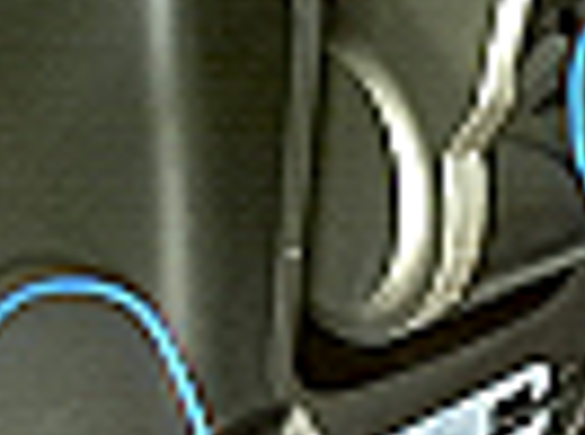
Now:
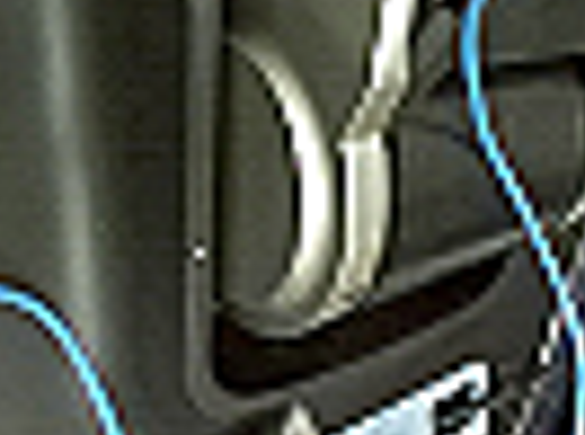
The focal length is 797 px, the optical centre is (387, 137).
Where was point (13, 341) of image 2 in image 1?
[107, 332]
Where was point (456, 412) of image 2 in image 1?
[517, 412]
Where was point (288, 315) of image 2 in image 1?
[379, 317]
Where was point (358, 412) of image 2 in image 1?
[418, 412]
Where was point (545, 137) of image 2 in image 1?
out of view
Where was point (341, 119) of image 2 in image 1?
[447, 135]
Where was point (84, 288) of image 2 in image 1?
[177, 283]
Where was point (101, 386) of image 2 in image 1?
[189, 377]
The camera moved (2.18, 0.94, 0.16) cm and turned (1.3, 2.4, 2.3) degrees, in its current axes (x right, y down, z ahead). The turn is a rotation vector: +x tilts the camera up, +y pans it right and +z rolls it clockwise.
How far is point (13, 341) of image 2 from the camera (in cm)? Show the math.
In image 1: (107, 332)
Lens distortion: small
Corrected for the turn = (107, 332) rotated by (-1.3, -2.4, -2.3) degrees = (76, 367)
Parallax in x = 76 − 13 = 63 px
Pixels from centre = 76 − 387 = -311 px
Depth = (focal length × move right − pixels from centre × move ahead) / parallax = (797 × 2.18 − (-311) × 0.16) / 63 = (1737.46 − (-49.76)) / 63 = 1787.22 / 63 = 28.4 cm
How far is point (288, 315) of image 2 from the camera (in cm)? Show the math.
In image 1: (379, 317)
Lens distortion: small
Corrected for the turn = (379, 317) rotated by (-1.3, -2.4, -2.3) degrees = (353, 337)
Parallax in x = 353 − 288 = 65 px
Pixels from centre = 353 − 387 = -34 px
Depth = (focal length × move right − pixels from centre × move ahead) / parallax = (797 × 2.18 − (-34) × 0.16) / 65 = (1737.46 − (-5.44)) / 65 = 1742.9 / 65 = 26.8 cm
